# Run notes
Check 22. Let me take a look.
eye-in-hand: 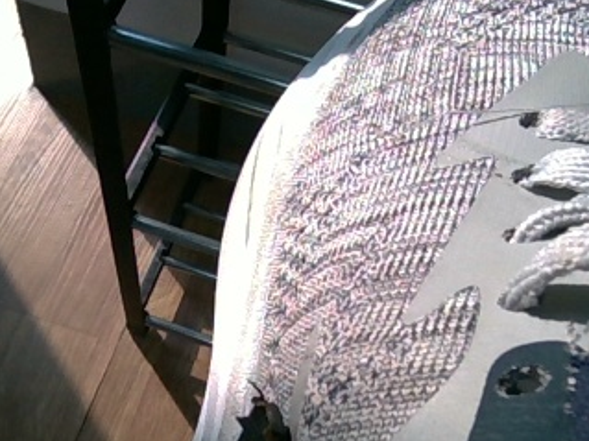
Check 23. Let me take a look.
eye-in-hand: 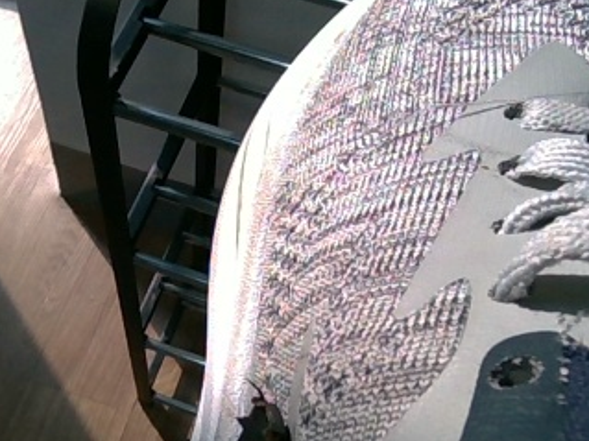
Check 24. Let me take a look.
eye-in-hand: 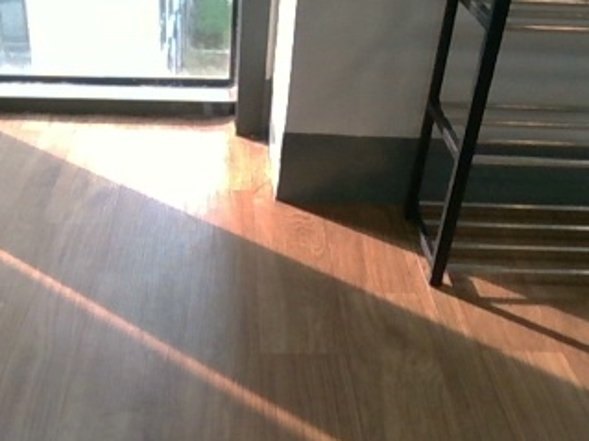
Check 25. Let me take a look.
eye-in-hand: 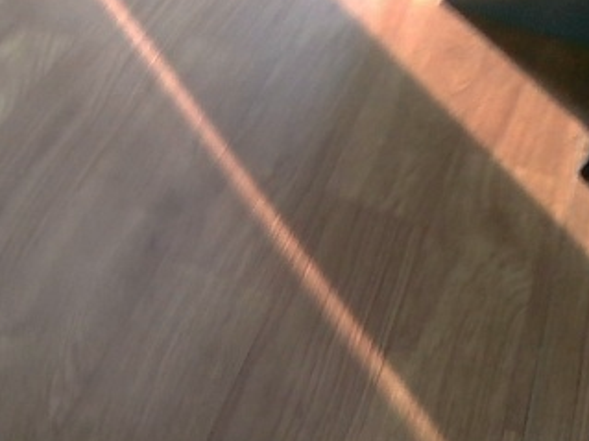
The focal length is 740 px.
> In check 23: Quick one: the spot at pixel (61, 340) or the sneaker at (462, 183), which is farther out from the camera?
The spot at pixel (61, 340).
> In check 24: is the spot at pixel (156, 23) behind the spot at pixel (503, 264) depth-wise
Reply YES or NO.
YES.
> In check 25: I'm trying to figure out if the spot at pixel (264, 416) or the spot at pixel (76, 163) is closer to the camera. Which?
The spot at pixel (264, 416).
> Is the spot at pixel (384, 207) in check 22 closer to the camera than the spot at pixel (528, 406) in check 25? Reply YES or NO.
YES.
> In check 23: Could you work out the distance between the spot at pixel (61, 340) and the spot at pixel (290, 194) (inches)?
27 inches.
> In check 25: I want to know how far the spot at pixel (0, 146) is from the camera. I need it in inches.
27 inches.
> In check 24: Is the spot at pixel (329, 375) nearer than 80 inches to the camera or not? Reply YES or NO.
YES.
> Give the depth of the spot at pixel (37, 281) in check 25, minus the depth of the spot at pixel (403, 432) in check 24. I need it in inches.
-6 inches.
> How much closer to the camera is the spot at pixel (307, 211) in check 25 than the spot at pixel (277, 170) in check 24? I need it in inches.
20 inches.
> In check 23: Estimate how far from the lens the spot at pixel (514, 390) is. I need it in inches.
3 inches.
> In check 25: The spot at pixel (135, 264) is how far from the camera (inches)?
25 inches.
